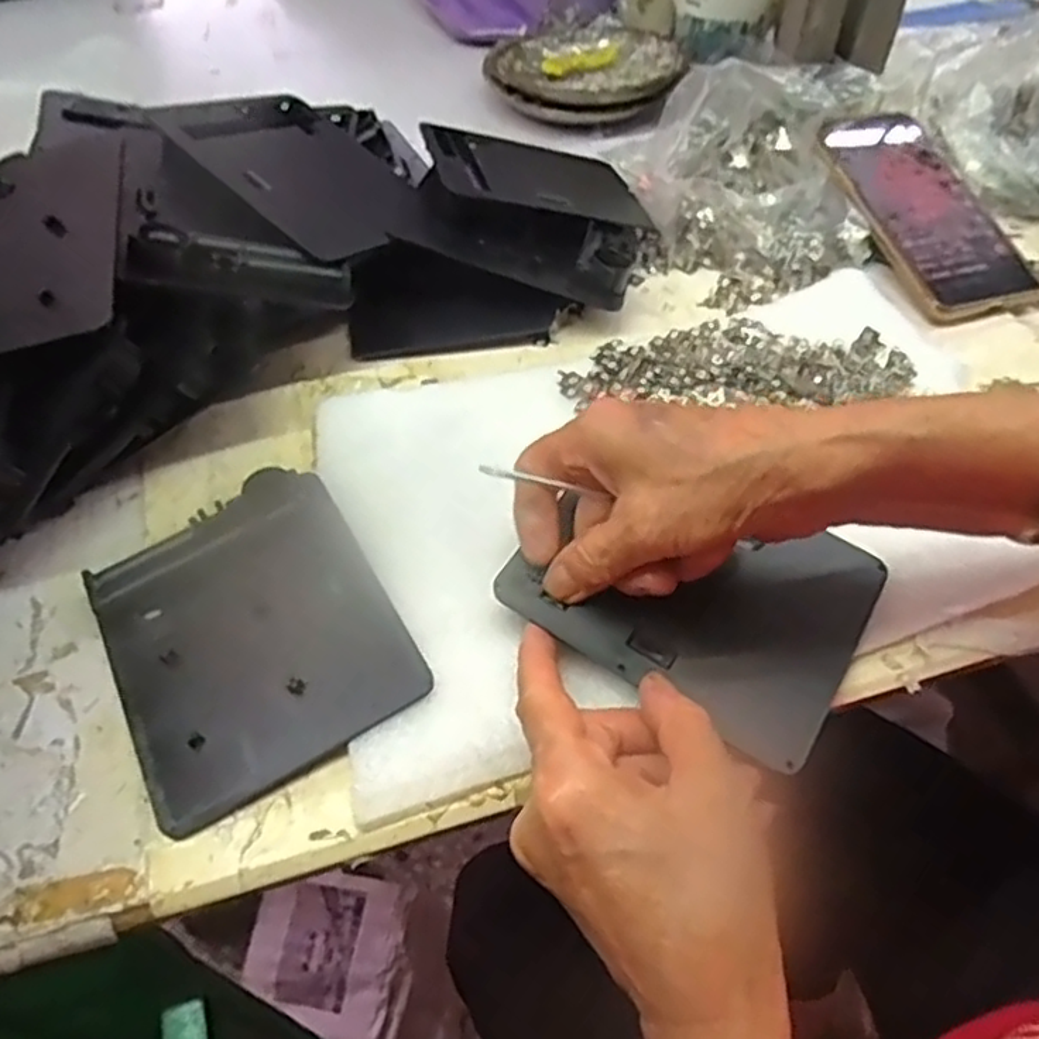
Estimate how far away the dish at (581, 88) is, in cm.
62.1
